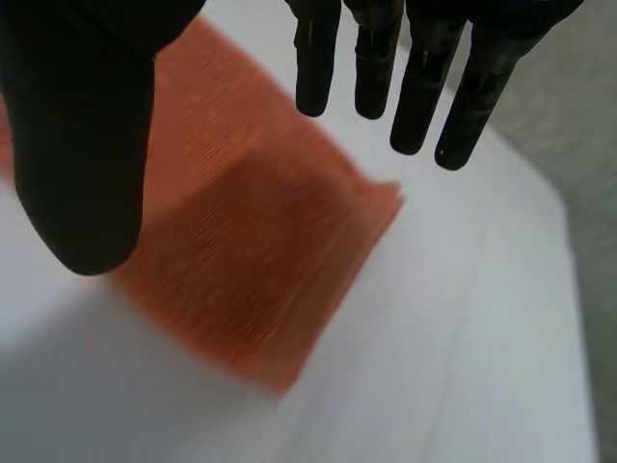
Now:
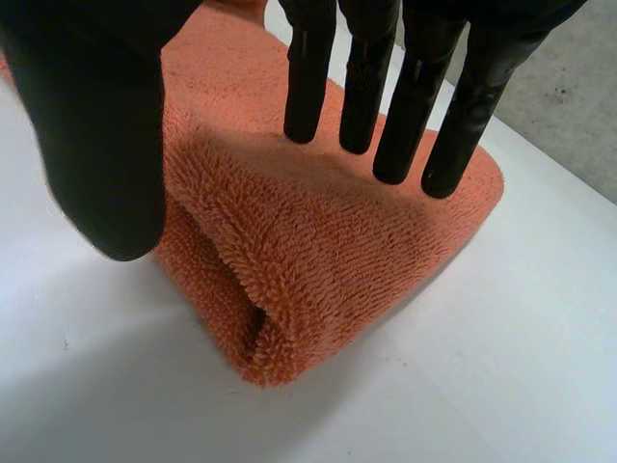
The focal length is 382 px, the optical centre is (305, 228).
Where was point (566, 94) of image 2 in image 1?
out of view
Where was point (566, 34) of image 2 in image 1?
out of view
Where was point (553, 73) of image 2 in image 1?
out of view
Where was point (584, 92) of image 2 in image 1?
out of view
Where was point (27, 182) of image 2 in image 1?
out of view
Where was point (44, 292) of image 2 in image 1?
out of view
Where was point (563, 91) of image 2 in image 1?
out of view
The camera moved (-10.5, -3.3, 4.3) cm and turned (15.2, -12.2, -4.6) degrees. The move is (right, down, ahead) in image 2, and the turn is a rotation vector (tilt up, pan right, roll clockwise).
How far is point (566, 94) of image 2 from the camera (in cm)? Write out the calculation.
Match in image 1: out of view, so can't triangulate
Depth by eye ≈ 53.4 cm
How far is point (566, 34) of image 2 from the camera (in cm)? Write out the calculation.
Match in image 1: out of view, so can't triangulate
Depth by eye ≈ 51.8 cm
